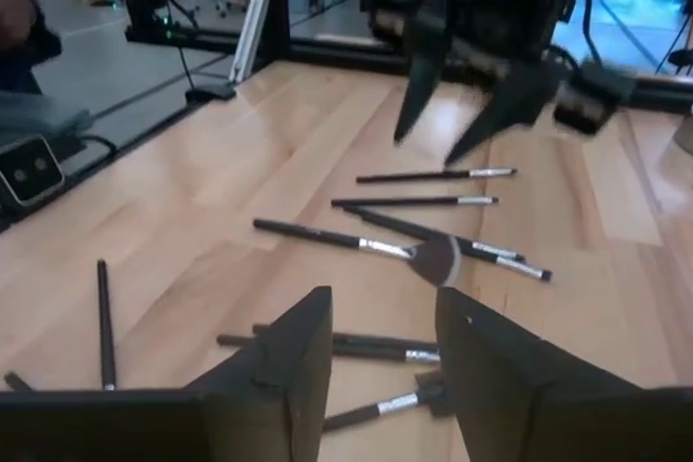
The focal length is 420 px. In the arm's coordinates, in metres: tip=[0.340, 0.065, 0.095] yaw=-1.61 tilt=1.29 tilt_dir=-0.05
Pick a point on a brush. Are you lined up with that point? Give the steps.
Brush: at (433, 257)
Where the gripper would land, going straight down: below the image
Gap right in the image ≈ 0.052 m
Gap up in the image ≈ 0.146 m
Image right, in the arm's axes = (cos(yaw), sin(yaw)) = (cos(-1.61), sin(-1.61)) = (-0.039, -0.999)
Image up, in the arm's axes = (-sin(yaw), cos(yaw)) = (0.999, -0.039)
Move = gap right × image right + gap up × image up = 0.052 × (-0.039, -0.999) + 0.146 × (0.999, -0.039) = (0.144, -0.058) m
Goal = tip + move = (0.340, 0.065) + (0.144, -0.058) = (0.484, 0.007) m
Distance to move = √(0.144² + (-0.058)²) = 0.155 m
Lined up (within 0.02 m)? 0.155 ≥ 0.02, so no
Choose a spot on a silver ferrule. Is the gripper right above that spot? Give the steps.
Silver ferrule: at (372, 245)
Where the gripper would land, going straight down: below the image
Gap right in the image ≈ 0.011 m
Gap up in the image ≈ 0.158 m
Image right, in the arm's axes = (cos(yaw), sin(yaw)) = (cos(-1.61), sin(-1.61)) = (-0.039, -0.999)
Image up, in the arm's axes = (-sin(yaw), cos(yaw)) = (0.999, -0.039)
Move = gap right × image right + gap up × image up = 0.011 × (-0.039, -0.999) + 0.158 × (0.999, -0.039) = (0.157, -0.017) m
Goal = tip + move = (0.340, 0.065) + (0.157, -0.017) = (0.497, 0.048) m
Distance to move = √(0.157² + (-0.017)²) = 0.158 m
Lined up (within 0.02 m)? 0.158 ≥ 0.02, so no
